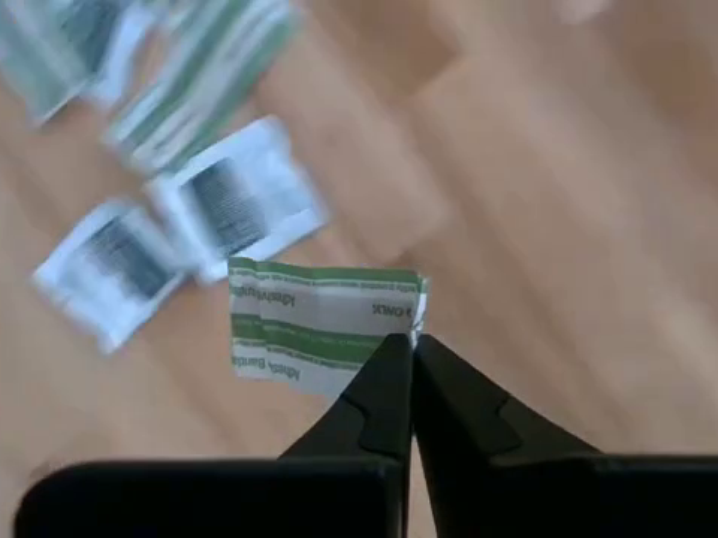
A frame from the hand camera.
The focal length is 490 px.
By my estimate, the surface at column 383, row 393 is 7.5cm from the camera.
From the viewpoint of this photo, the surface at column 45, row 190 is 20.5cm away.
In camera coordinates, the surface at column 33, row 35 has a depth of 19.8cm.
The surface at column 284, row 428 appears at a camera distance of 20.8cm.
As the crow flies, the surface at column 383, row 393 to the surface at column 63, row 24 is 21.1cm.
From the lens, the surface at column 471, row 192 is about 19.8cm away.
In this image, the depth of the surface at column 404, row 117 is roughly 19.7cm.
